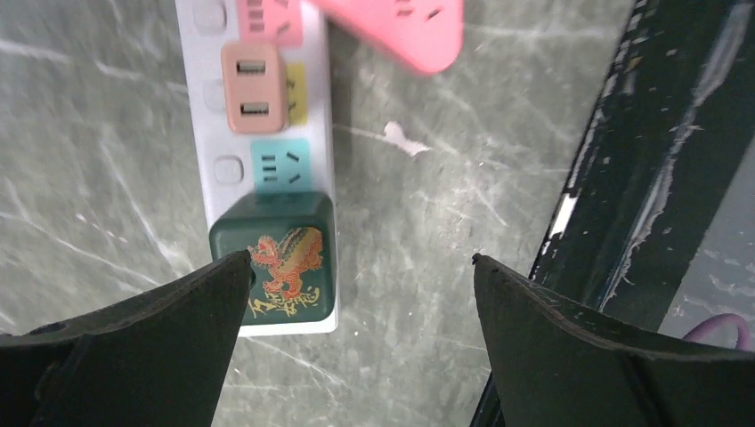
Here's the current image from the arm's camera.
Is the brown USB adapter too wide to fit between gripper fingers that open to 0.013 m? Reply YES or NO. YES
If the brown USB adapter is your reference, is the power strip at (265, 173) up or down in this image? down
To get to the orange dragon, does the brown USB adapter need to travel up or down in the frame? down
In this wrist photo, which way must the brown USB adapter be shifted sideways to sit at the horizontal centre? right
